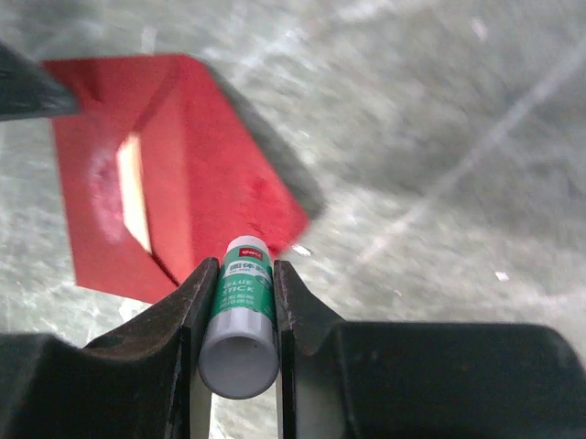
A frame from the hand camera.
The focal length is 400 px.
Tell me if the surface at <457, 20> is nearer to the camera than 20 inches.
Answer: Yes
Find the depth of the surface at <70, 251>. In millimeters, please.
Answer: 298 millimeters, roughly.
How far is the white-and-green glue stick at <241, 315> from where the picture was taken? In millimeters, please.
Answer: About 103 millimeters.
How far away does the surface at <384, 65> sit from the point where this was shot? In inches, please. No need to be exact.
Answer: Depth: 7 inches.
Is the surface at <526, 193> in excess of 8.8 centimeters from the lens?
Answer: Yes
